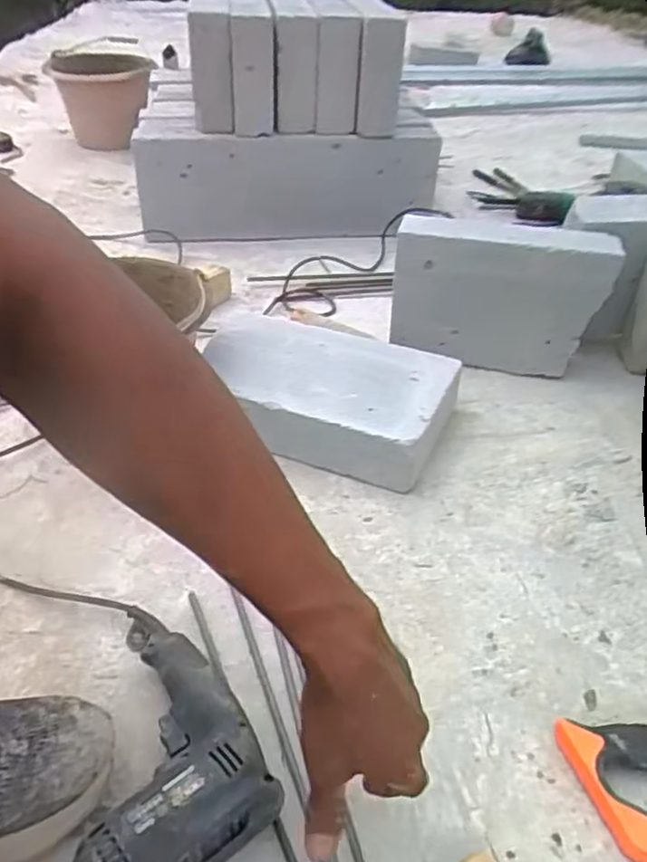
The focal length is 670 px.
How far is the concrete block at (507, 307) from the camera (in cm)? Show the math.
Opposite edges: (394, 260), (615, 284)
True size ~ 31.2 cm
Apparent size = sqrt((615 - 394)**2 + (284 - 260)**2) = 222 px
Depth = focal length * true size / apparent size = 670 * 31.2 / 222 = 94.2 cm
